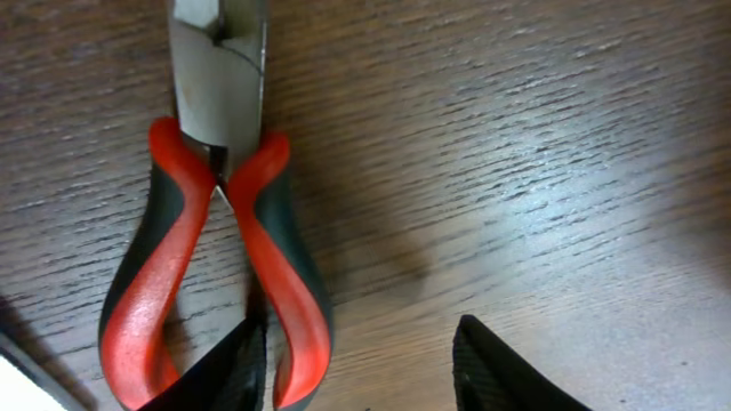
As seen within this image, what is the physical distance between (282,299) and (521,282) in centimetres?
7.2

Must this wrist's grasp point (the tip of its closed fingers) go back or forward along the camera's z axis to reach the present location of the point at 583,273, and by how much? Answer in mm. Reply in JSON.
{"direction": "forward", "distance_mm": 18}

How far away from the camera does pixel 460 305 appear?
0.362ft

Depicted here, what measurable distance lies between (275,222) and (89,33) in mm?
40

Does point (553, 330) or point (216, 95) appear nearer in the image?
point (216, 95)

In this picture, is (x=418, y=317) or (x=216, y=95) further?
(x=418, y=317)

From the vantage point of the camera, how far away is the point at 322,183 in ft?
0.255

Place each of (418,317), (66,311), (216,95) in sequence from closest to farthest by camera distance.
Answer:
(216,95), (66,311), (418,317)

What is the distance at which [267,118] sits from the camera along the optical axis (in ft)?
0.223

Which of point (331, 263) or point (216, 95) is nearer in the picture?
point (216, 95)

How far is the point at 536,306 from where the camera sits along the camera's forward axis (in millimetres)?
119

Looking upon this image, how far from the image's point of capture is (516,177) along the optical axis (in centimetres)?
8.7

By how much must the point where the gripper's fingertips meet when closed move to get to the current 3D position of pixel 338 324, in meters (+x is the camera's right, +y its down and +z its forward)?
(-0.007, 0.000, 0.009)

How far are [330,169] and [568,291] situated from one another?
0.089 meters

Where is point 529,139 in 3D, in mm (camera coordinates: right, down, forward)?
(36, -15, 82)

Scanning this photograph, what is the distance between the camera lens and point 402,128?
0.075m

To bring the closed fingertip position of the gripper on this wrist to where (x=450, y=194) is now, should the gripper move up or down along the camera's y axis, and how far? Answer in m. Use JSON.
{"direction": "up", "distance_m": 0.036}

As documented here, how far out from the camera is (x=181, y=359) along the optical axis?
100 mm

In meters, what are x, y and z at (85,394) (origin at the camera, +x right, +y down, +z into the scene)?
(-0.077, 0.052, 0.100)

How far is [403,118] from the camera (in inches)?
2.89

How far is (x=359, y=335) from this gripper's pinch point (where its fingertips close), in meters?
0.014

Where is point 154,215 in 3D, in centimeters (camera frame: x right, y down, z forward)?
(-3.7, 0.2, 6.4)

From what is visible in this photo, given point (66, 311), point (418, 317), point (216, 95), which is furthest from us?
point (418, 317)

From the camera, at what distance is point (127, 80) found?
2.37 inches

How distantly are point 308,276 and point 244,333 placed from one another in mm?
19

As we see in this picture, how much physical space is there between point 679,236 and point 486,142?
0.080m

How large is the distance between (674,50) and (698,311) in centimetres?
11.6
